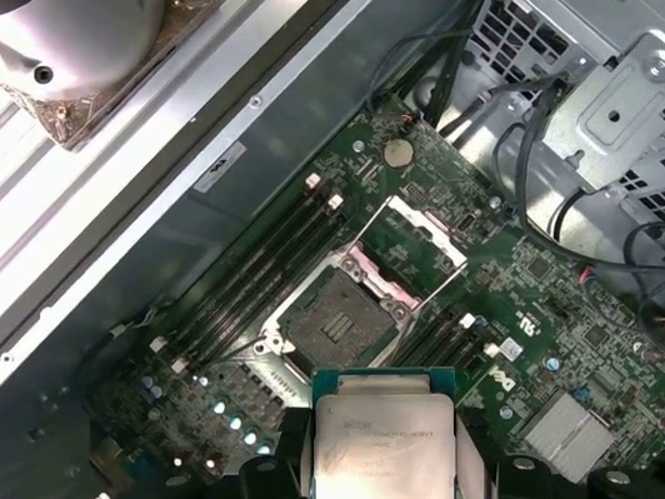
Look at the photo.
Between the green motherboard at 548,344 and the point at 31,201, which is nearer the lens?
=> green motherboard at 548,344
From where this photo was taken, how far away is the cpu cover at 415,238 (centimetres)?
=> 33.5
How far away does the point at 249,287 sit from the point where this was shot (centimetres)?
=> 34.1
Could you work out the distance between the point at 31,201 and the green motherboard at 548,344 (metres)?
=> 0.389
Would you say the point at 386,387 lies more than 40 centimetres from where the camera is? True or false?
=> False
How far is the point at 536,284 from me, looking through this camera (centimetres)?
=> 32.9
